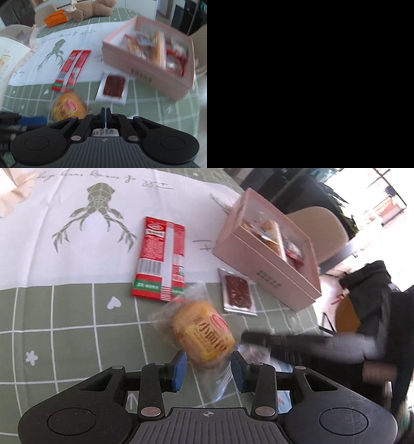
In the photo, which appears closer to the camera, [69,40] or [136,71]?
[136,71]

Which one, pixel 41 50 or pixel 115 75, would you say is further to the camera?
pixel 41 50

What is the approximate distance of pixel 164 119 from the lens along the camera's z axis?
0.16 meters

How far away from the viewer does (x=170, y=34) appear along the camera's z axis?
0.740 feet

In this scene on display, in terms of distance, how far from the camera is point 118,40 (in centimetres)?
22.6

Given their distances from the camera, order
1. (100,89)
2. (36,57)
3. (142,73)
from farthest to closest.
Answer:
(36,57) > (100,89) > (142,73)

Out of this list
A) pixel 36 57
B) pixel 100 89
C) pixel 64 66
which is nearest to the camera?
pixel 100 89

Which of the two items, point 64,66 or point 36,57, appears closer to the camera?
point 64,66

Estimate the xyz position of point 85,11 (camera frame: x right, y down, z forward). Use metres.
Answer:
(-0.086, -0.356, 0.348)

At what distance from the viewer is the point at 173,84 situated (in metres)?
0.15

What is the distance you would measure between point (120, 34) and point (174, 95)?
0.655 feet

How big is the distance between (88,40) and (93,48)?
0.05 m

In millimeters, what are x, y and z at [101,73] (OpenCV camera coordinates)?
(-7, -32, 230)

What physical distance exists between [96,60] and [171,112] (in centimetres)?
22.5

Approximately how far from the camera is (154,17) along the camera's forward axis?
0.95m

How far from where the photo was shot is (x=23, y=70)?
0.28 m

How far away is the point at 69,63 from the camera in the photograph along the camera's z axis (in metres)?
0.25

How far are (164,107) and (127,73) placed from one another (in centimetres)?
11.5

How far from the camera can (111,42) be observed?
0.21 m

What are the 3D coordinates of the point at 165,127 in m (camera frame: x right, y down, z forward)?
(0.049, 0.033, 0.061)

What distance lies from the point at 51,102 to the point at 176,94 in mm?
287

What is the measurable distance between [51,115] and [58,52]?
215mm

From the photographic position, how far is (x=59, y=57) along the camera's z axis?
0.28m
